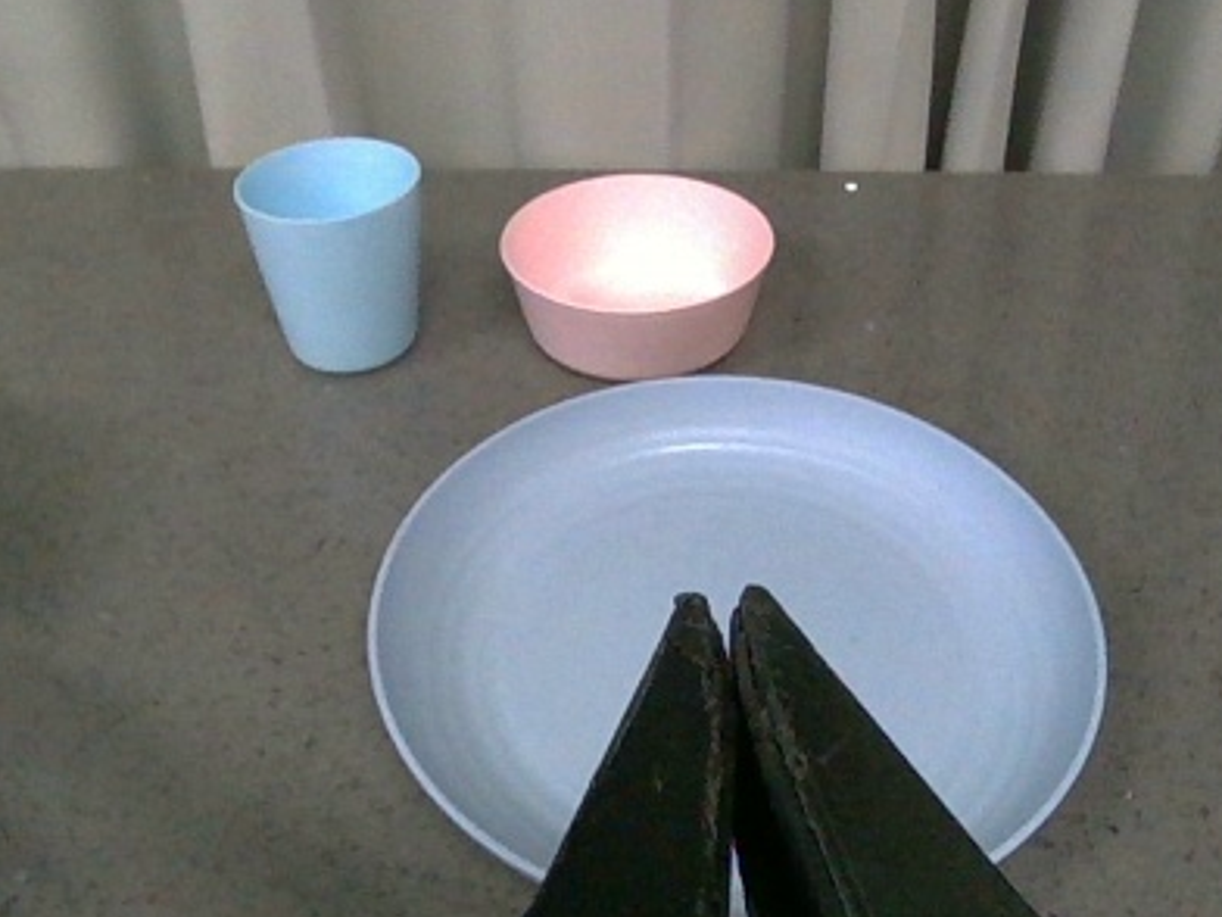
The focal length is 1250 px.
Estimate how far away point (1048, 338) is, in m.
0.558
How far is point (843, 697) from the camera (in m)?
0.085
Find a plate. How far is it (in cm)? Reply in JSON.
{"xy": [534, 572], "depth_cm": 42.8}
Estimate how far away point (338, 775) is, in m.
0.369
